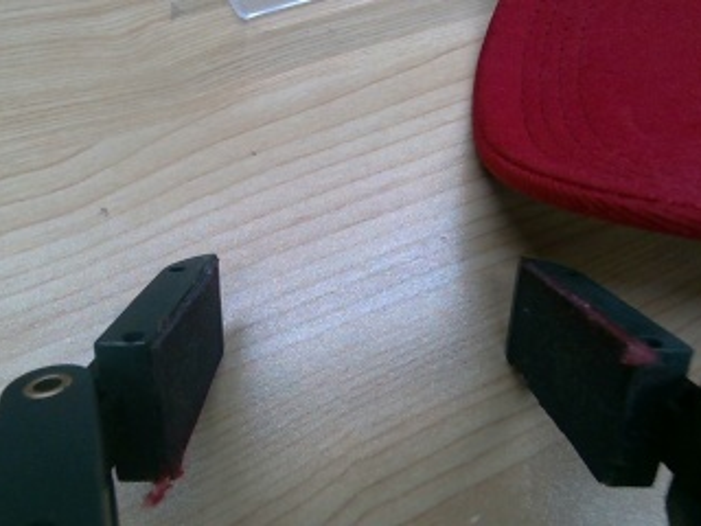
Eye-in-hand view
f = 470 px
- Camera-to-spot at pixel (95,187) range?
(A) 22 inches (B) 5 inches (C) 47 inches (D) 10 inches
- B
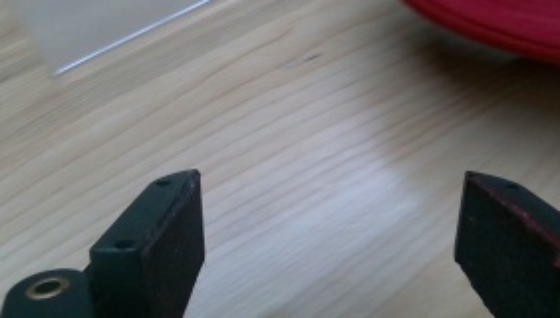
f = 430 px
- Camera-to-spot at pixel (380,96) range?
(A) 7 inches (B) 11 inches
- A
